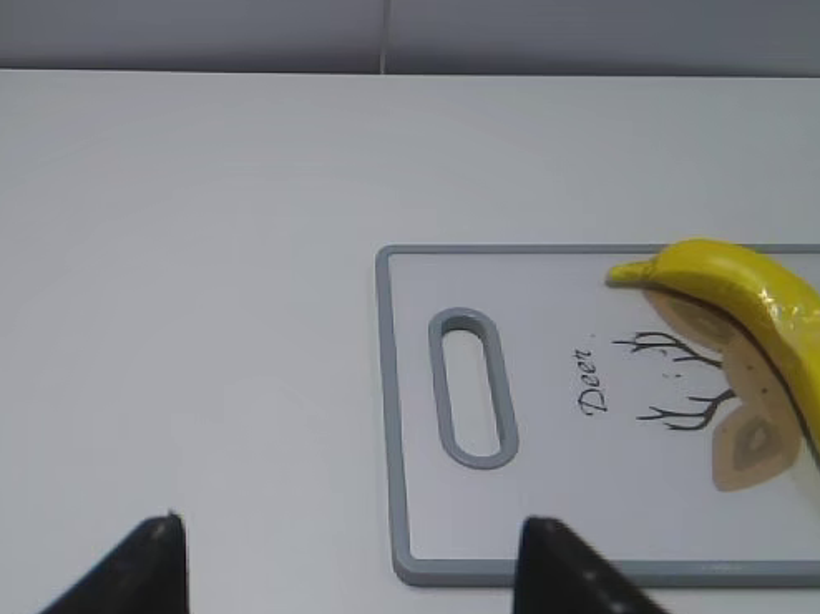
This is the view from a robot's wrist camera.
Does moving the white grey-rimmed cutting board at x=626, y=478 to the image centre require decreasing its x-coordinate? Answer in JSON. Answer: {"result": "yes"}
Suppose another picture is butted against this photo's right edge. Is the yellow plastic banana at x=815, y=354 nearer that shared border than the opposite edge? Answer in JSON. Answer: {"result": "yes"}
Which way should the gripper drift, right or left, to steer clear of the yellow plastic banana at x=815, y=354? Answer in JSON. Answer: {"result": "left"}
